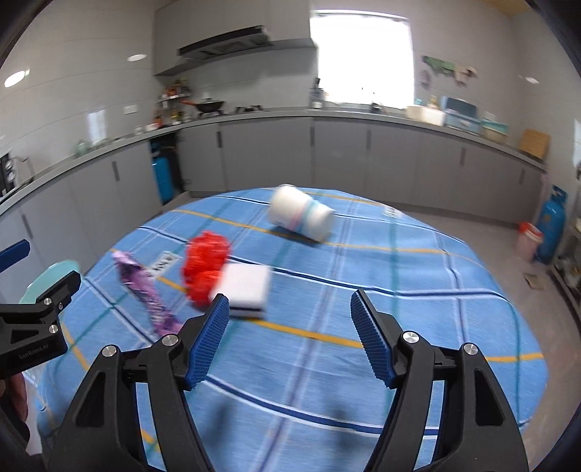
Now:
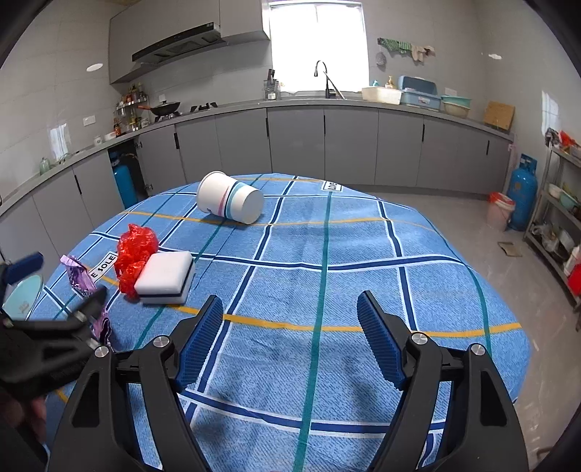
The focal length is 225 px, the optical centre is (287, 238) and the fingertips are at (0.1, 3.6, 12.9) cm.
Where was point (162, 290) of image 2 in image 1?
[244, 303]
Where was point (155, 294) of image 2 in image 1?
[234, 307]
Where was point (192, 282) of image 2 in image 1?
[270, 297]
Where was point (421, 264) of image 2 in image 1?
[474, 297]
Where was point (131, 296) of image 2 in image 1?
[202, 305]
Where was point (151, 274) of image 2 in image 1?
[232, 286]
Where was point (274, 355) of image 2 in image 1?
[360, 372]
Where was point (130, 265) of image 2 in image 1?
[203, 273]
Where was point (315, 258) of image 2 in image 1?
[386, 283]
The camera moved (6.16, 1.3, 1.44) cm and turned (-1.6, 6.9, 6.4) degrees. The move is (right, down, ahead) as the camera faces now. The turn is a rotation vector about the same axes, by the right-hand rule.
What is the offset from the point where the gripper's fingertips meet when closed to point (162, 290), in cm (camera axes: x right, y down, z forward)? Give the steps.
In image 1: (244, 303)
Lens distortion: too large to triangulate
Estimated depth ~ 18.8 cm
Right of the camera ~ -12.0 cm
Down from the camera ~ 5.0 cm
Offset = (right, down, depth) - fingertips = (-12.0, 5.0, 18.8) - (0.1, 3.6, 12.9) = (-12.1, 1.4, 5.9) cm
Between the fingers? no
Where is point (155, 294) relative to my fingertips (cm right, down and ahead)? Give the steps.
In image 1: (234, 307)
Lens distortion: too large to triangulate
Estimated depth ~ 18.9 cm
Right of the camera ~ -13.1 cm
Down from the camera ~ 5.6 cm
Offset = (right, down, depth) - fingertips = (-13.1, 5.6, 18.9) - (0.1, 3.6, 12.9) = (-13.2, 2.0, 6.0) cm
Between the fingers? no
